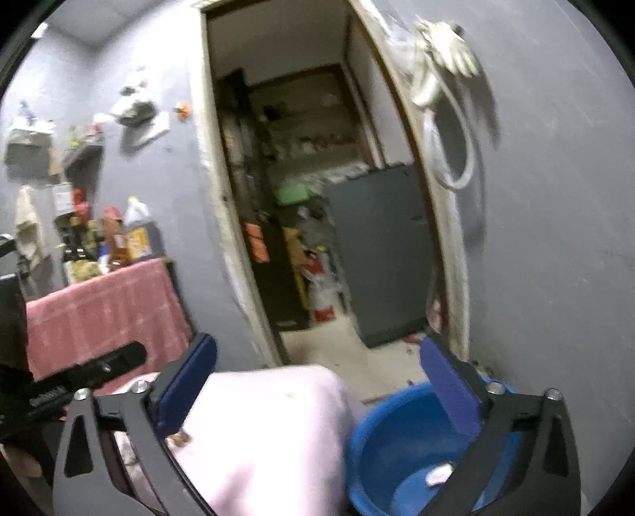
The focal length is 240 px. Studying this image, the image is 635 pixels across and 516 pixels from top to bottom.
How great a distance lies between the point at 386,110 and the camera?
125.4 centimetres

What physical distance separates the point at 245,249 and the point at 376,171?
0.675 m

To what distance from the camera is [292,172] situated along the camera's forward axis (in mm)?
1902

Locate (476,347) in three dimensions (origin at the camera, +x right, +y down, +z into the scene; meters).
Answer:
(0.641, 0.328, 0.776)

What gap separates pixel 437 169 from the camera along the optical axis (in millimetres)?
564

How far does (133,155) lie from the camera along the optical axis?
68.1 cm

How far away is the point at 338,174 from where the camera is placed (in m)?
1.900

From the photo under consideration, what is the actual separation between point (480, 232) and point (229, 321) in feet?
2.987

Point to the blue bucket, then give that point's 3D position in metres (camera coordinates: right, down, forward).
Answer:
(381, 437), at (0.109, 0.283, 0.316)

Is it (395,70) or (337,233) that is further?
(337,233)

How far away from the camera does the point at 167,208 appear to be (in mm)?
721

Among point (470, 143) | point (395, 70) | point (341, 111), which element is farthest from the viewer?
point (341, 111)

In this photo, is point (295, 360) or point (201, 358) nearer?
point (201, 358)

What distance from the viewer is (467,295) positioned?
73.5 cm

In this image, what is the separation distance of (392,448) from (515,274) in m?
0.580

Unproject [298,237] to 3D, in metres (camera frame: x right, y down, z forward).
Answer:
(-0.116, -0.187, 1.693)

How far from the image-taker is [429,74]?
0.484 metres

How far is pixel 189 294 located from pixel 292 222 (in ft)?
3.584
